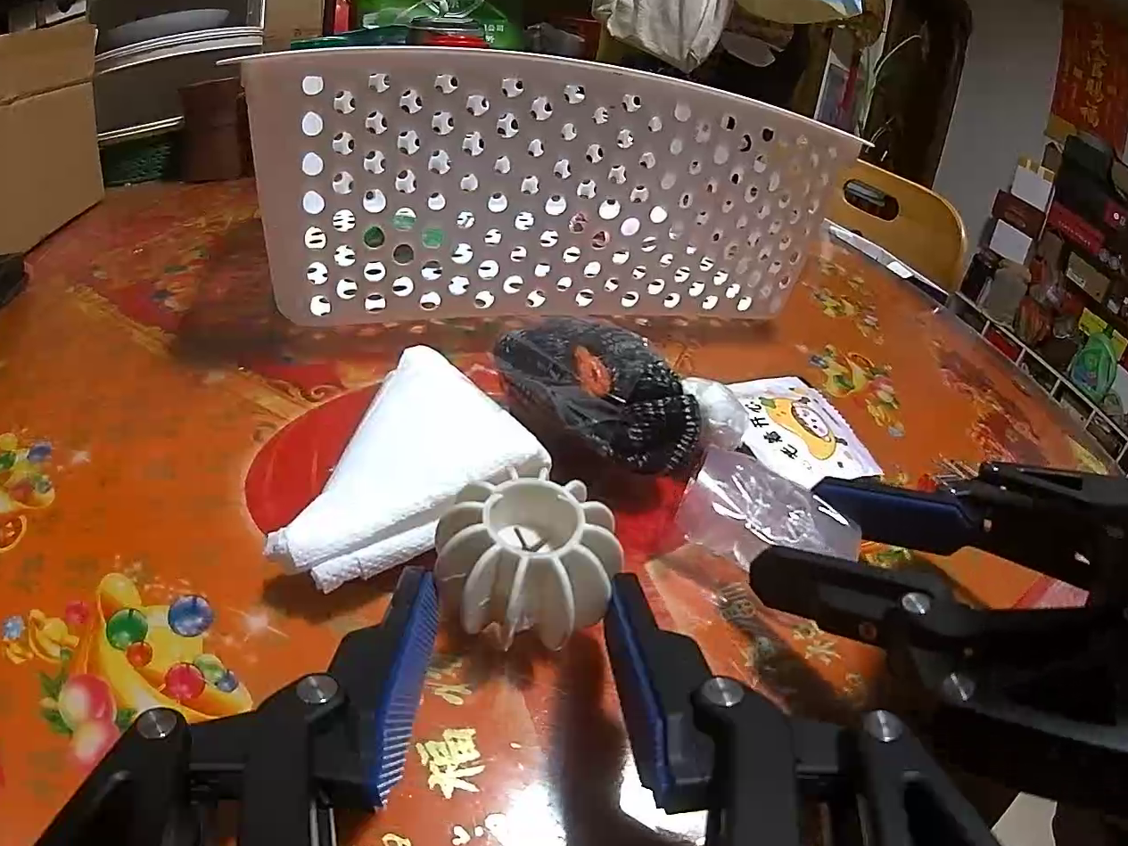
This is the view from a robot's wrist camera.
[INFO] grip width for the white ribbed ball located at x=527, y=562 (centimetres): 4.0
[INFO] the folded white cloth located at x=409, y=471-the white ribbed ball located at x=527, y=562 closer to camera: white ribbed ball
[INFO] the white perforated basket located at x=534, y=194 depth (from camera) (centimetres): 19.5
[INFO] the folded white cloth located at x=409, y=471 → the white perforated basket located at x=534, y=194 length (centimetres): 12.2
